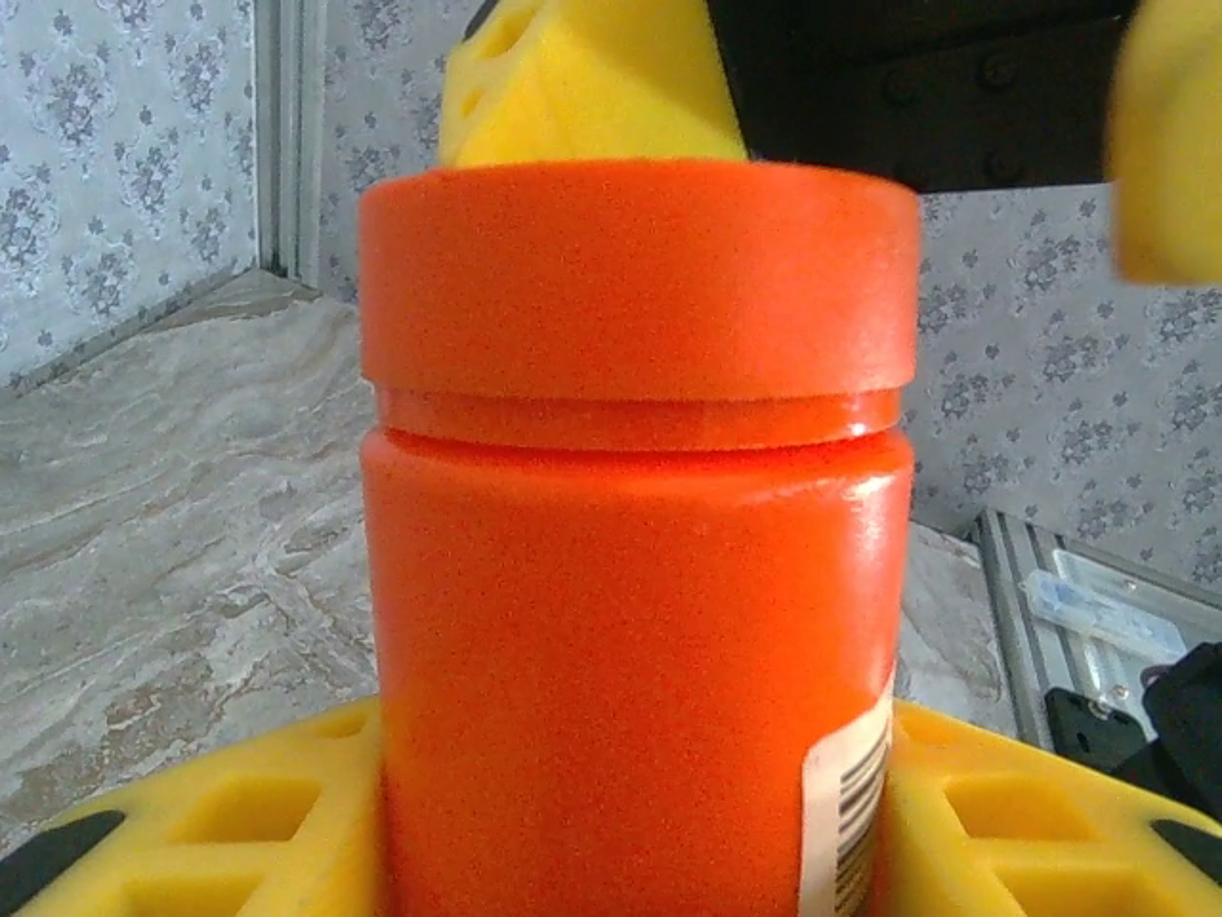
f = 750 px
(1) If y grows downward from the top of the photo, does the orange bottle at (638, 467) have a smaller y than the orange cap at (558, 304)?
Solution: no
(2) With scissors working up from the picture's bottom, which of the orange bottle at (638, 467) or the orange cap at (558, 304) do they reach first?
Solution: the orange bottle
